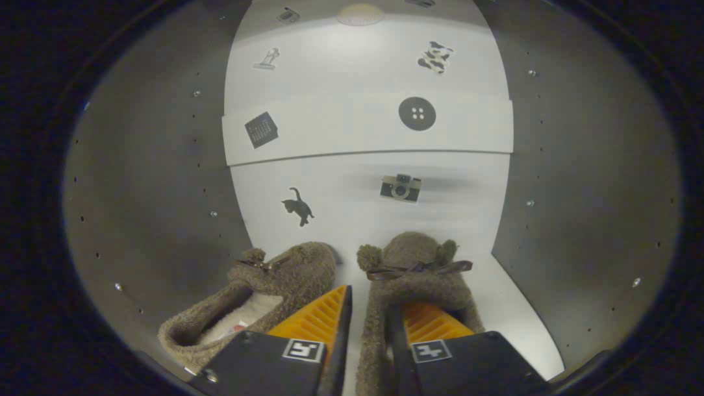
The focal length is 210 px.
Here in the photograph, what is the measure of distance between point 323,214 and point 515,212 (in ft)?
0.740

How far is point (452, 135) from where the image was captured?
198 millimetres

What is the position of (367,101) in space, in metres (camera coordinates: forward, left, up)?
(0.199, -0.014, 0.115)

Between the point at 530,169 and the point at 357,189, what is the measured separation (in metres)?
0.190

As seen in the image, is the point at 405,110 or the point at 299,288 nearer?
the point at 299,288

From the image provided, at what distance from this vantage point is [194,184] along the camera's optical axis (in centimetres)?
18.0

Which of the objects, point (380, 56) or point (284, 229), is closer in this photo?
point (380, 56)

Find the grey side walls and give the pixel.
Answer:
[156,182]

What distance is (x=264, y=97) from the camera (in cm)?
20.7

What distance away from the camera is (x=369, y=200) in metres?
0.234

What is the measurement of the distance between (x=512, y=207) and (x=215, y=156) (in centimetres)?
35.6

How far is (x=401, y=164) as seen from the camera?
21.7 cm

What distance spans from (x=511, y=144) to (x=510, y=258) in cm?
15.4

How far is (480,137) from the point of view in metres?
0.192

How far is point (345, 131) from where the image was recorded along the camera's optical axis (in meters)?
0.212

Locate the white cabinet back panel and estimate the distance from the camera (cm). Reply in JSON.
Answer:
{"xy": [344, 188], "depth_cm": 23.3}

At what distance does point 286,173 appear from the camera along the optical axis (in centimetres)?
23.5

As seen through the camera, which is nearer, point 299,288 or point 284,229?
point 299,288

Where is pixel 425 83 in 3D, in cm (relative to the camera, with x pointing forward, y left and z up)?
(18.4, -7.3, 14.0)
